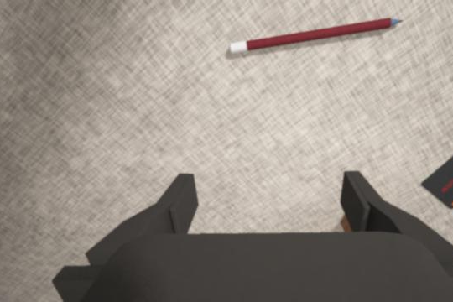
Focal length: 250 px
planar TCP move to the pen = right 3.4 cm, up 6.8 cm
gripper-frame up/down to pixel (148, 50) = up 5.7 cm
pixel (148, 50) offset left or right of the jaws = left 9.5 cm
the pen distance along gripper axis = 10.5 cm
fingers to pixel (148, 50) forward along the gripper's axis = 11.0 cm
